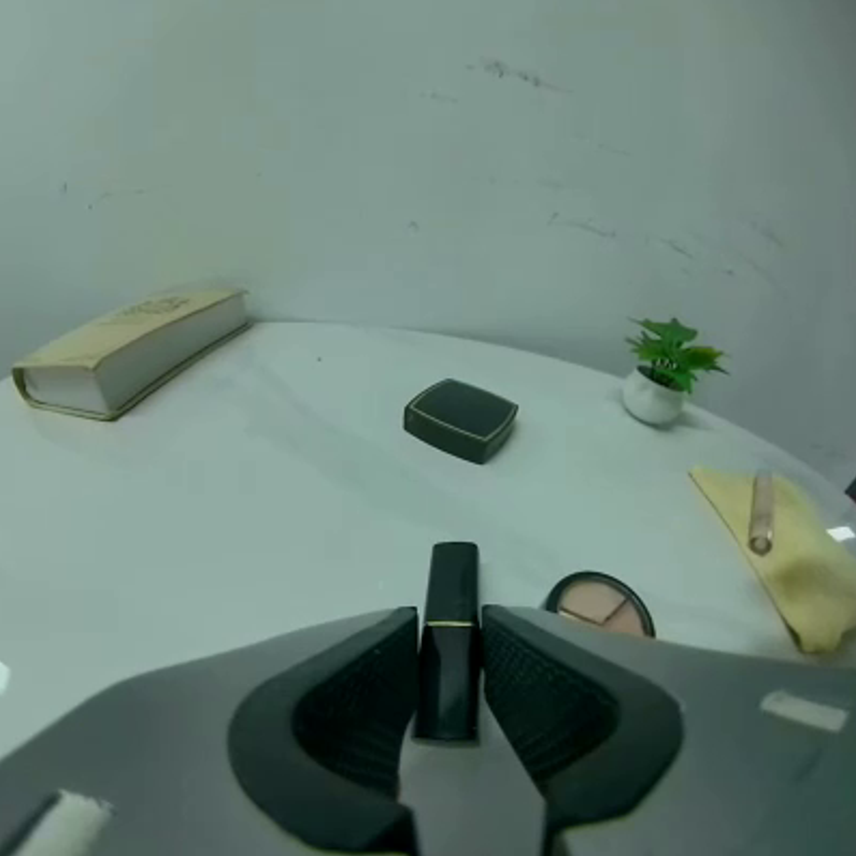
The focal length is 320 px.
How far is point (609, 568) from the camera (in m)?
0.158
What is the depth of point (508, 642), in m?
0.095
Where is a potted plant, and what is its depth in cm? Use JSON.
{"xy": [657, 390], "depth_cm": 26.8}
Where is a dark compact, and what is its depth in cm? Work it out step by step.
Location: (450, 416)
Opposite edges: (414, 399), (505, 438)
Span in pixels = sqrt((505 - 414)^2 + (438 - 399)^2) = 99 px
True span: about 6.7 cm
Distance = focal length * true span / span in pixels = 320 * 6.7 / 99 = 21.7 cm
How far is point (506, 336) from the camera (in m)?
0.409
